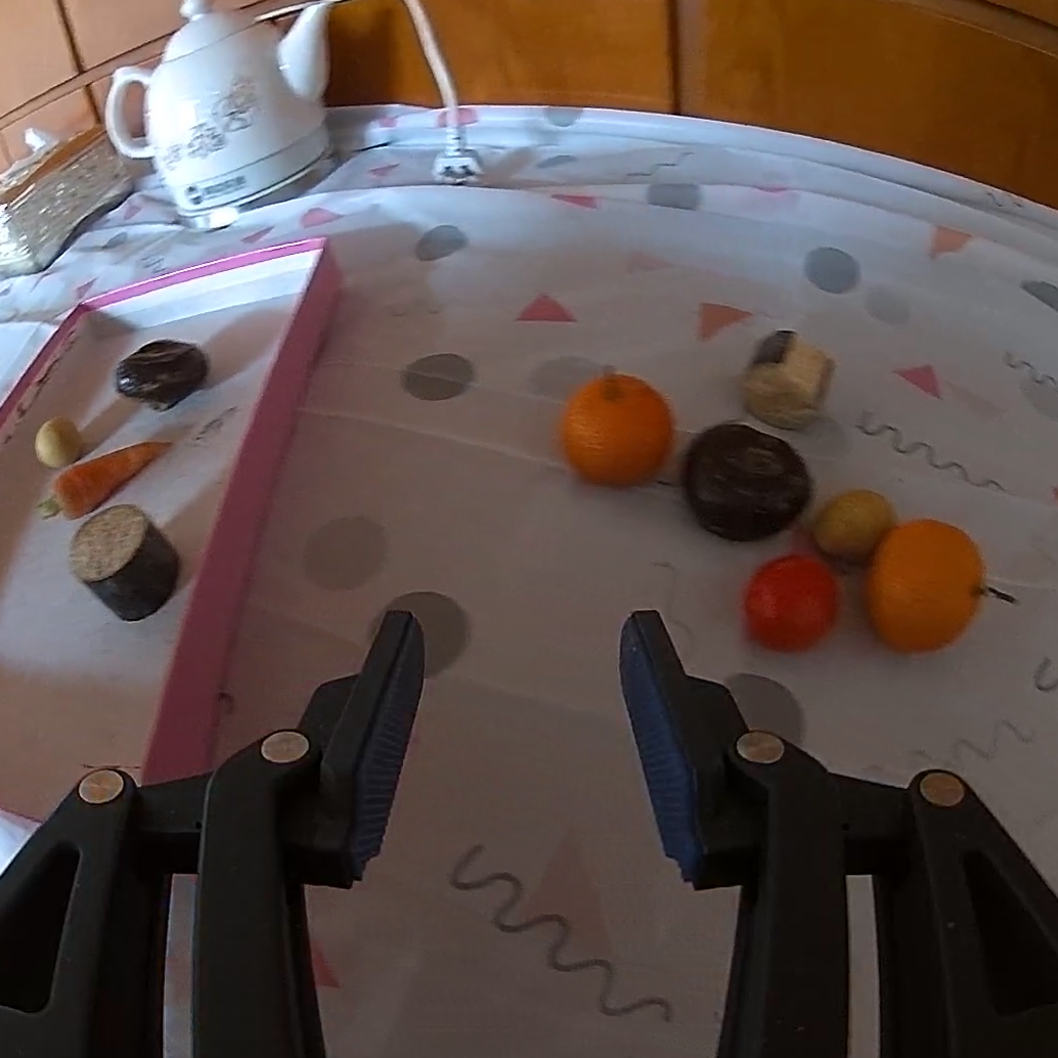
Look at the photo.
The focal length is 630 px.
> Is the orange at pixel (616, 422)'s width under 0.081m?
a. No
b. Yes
b. Yes
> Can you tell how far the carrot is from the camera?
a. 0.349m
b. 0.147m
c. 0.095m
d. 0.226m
d. 0.226m
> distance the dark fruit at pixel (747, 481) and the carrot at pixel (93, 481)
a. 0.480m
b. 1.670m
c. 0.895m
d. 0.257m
d. 0.257m
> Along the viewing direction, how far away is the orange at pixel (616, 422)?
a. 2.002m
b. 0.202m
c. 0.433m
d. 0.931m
b. 0.202m
